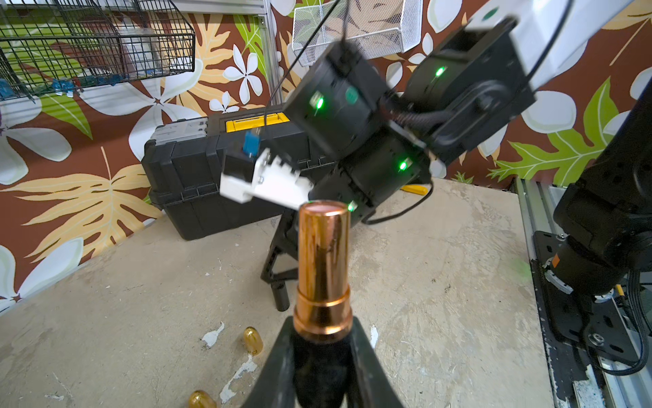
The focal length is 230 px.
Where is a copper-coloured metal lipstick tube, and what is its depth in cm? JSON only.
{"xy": [322, 310], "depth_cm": 7.0}
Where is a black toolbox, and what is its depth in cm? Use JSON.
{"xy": [186, 145], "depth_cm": 39.0}
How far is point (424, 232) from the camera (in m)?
0.445
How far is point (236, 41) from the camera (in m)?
0.650
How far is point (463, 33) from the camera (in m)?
0.181
